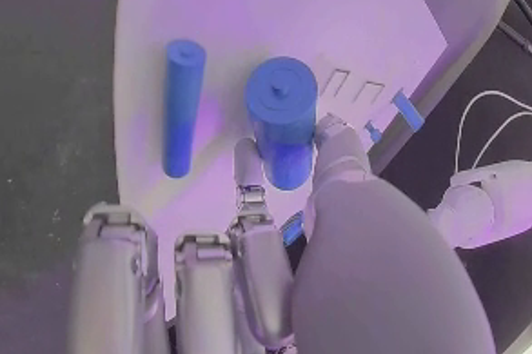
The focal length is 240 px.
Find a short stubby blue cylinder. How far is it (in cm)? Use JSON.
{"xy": [184, 80], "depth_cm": 7.4}
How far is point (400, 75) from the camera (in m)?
0.242
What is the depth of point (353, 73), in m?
0.170
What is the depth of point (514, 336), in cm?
84.8
